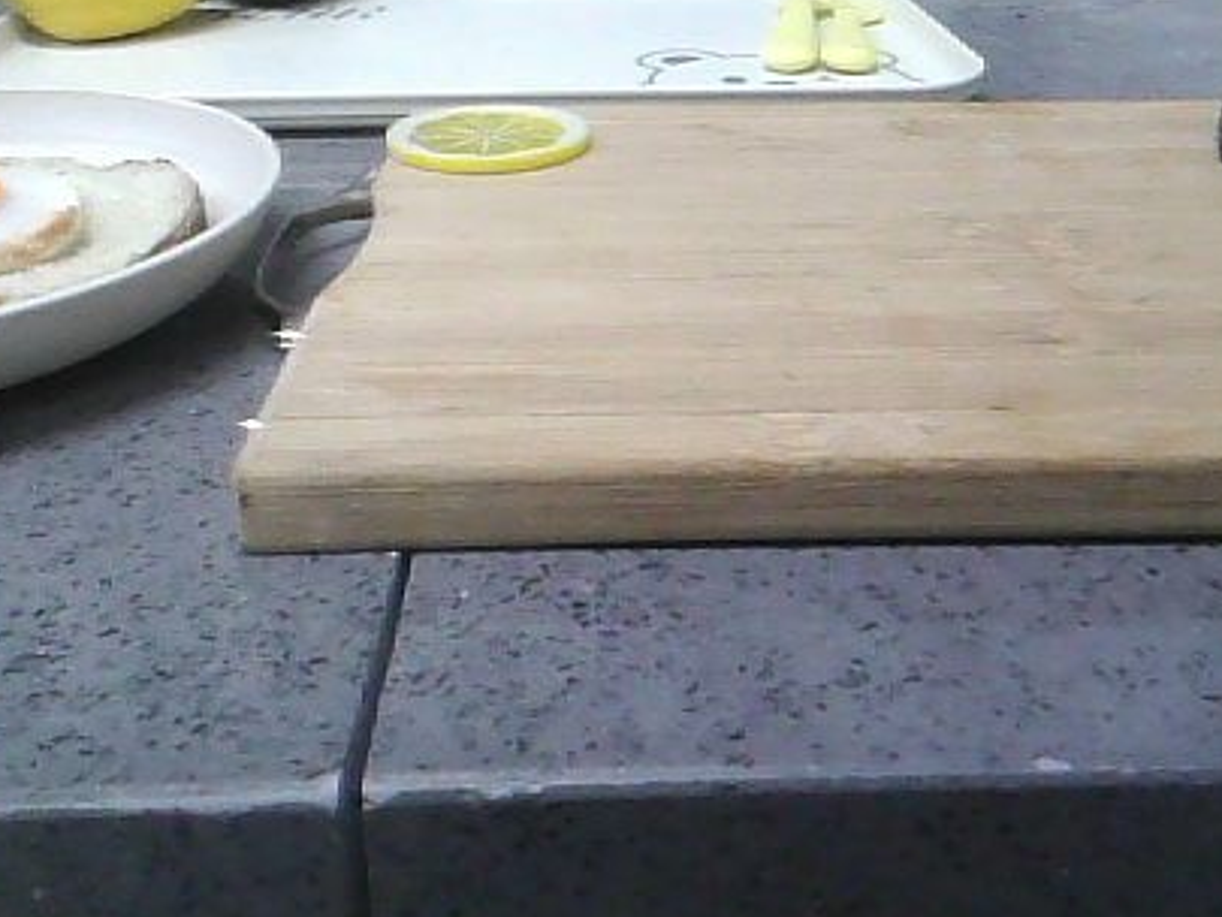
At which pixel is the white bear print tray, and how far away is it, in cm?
(770, 46), 56.7 cm
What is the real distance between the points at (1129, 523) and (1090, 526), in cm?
0.7
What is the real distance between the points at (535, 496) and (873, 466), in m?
0.058
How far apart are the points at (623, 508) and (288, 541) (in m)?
0.058
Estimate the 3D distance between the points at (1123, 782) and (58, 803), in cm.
14.8
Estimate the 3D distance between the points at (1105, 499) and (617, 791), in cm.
10.4
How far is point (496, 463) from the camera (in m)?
0.255
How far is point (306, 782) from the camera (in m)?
0.204
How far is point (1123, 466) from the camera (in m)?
0.257
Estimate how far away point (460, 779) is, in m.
0.206
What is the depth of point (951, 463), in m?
0.255
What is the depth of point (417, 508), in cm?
25.5
